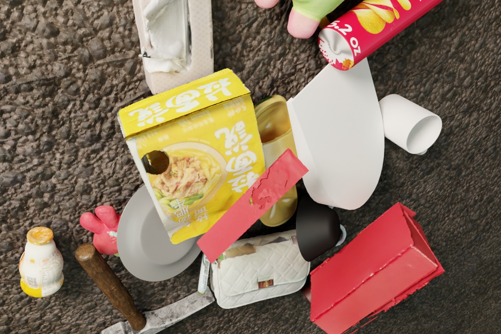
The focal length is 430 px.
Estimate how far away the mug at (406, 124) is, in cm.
75.6
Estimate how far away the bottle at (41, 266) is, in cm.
63.7
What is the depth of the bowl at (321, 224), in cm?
77.4
